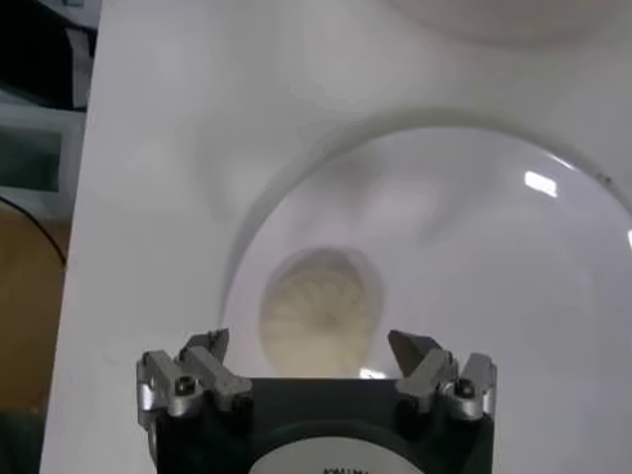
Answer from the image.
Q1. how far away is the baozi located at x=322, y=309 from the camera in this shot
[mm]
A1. about 266mm

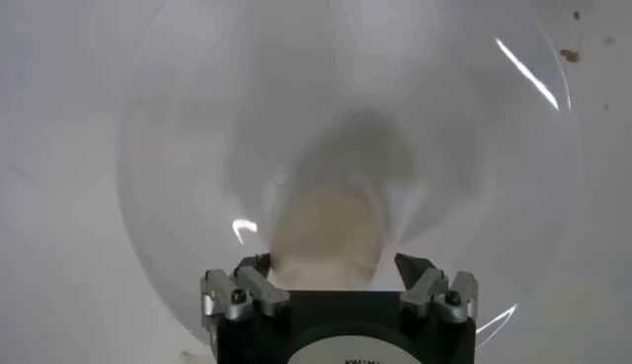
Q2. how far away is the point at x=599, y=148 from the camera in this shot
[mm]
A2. about 248mm

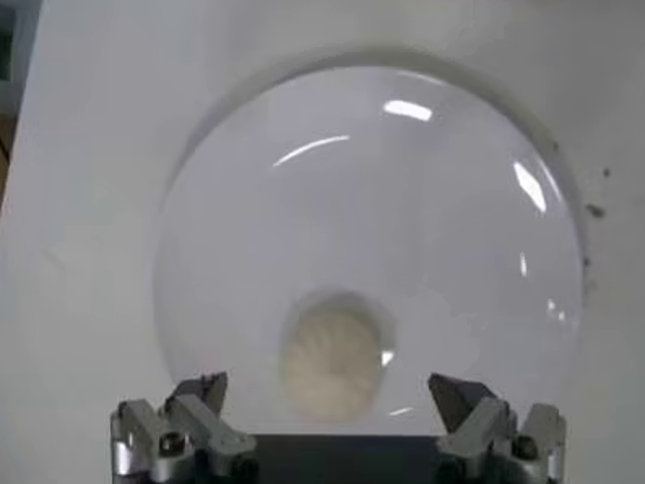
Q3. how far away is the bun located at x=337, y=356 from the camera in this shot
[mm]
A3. about 379mm

